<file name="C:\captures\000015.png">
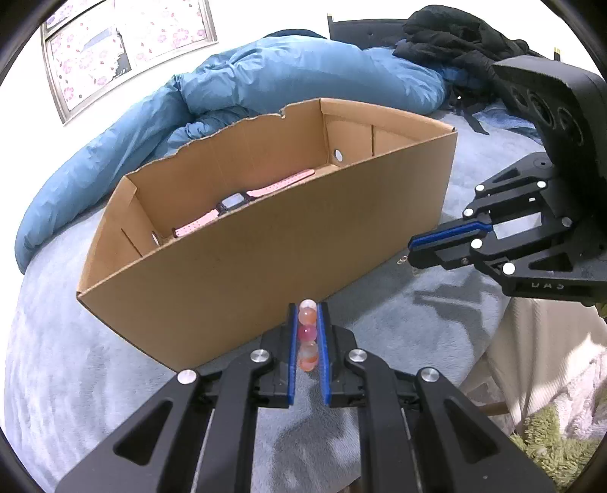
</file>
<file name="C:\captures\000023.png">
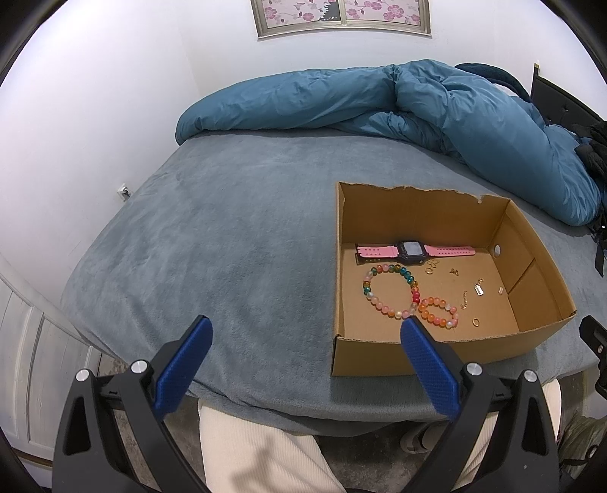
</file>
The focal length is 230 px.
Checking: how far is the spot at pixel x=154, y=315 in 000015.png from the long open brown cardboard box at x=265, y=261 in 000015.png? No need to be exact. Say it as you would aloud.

seven centimetres

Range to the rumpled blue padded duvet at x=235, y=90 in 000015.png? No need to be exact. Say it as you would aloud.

forty-two centimetres

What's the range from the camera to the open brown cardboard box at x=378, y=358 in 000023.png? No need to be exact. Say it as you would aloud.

eighteen centimetres

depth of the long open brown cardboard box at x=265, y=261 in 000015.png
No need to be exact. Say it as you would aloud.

thirteen centimetres

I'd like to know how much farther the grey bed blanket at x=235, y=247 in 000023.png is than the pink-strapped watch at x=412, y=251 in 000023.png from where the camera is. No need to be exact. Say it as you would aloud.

five centimetres

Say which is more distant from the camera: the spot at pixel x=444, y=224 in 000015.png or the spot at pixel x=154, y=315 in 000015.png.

the spot at pixel x=444, y=224 in 000015.png

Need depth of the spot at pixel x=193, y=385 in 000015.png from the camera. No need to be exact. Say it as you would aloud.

six centimetres

